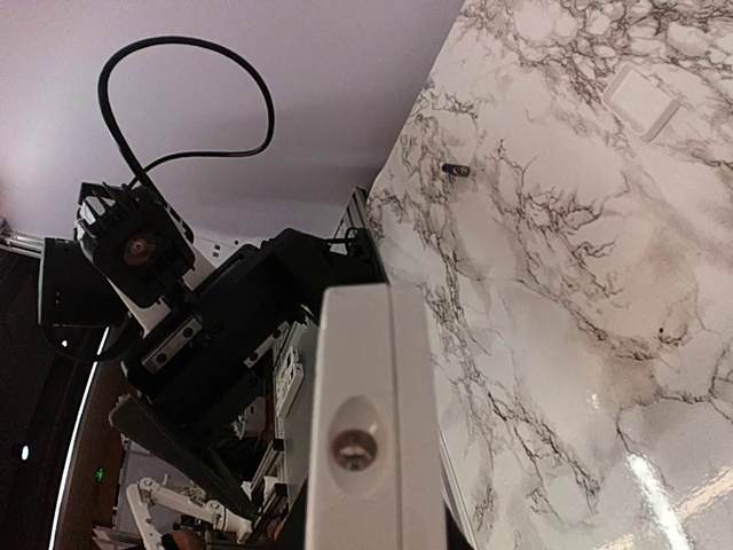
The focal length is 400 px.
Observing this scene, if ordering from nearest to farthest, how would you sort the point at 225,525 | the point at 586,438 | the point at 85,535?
1. the point at 586,438
2. the point at 225,525
3. the point at 85,535

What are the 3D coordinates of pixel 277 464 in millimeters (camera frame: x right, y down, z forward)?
(-177, 427, 794)

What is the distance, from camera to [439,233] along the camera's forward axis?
419 millimetres

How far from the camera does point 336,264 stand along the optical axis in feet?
1.712

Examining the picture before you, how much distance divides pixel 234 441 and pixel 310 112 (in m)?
2.889

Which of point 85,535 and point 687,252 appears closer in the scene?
point 687,252

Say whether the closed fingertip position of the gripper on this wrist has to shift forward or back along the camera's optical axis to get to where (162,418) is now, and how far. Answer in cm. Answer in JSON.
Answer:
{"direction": "forward", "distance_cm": 6.6}

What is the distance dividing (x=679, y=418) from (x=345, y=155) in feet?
1.976

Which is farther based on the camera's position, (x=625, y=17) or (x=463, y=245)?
(x=463, y=245)

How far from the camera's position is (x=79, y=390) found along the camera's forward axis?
13.252ft

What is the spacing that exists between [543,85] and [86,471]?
558.2cm

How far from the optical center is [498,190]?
1.105 feet

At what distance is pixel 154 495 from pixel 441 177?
99.6cm

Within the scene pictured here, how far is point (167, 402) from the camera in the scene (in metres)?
0.184

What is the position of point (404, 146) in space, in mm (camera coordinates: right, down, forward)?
(69, -182, 551)

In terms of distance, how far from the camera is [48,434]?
3.458m

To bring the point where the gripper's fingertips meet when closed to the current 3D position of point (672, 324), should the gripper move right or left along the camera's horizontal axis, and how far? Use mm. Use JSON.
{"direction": "right", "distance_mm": 169}

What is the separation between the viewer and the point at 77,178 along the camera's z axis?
58.3 cm

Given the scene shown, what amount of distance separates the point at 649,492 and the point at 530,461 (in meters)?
0.095

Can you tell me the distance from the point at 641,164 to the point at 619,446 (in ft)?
0.566

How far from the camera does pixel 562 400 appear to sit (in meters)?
0.225

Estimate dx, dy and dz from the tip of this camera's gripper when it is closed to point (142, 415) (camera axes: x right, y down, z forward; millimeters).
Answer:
(-99, 13, 58)

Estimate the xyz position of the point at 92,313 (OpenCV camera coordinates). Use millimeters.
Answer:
(-165, 26, 207)

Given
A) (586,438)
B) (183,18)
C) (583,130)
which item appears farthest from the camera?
(183,18)

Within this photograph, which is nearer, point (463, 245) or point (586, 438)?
point (586, 438)

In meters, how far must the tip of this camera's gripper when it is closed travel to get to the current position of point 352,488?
0.059

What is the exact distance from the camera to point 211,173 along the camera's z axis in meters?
0.634
